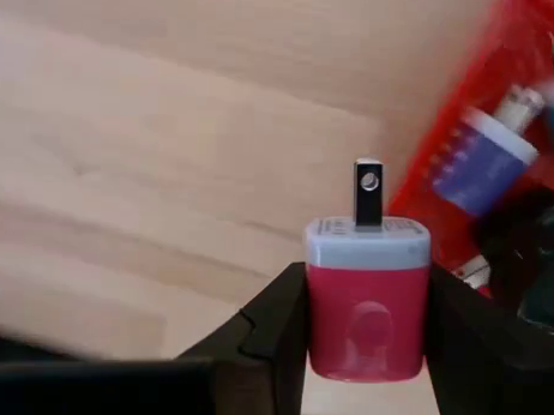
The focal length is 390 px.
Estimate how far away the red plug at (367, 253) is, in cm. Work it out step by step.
Real size: about 4.9 cm
Edge pixels: (367, 160), (367, 382)
Apparent size = 382 - 160 = 222 px
Depth = focal length * real size / apparent size = 390 * 4.9 / 222 = 8.6 cm
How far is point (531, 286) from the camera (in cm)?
13.1
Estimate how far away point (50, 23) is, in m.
0.178
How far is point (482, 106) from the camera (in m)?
0.167
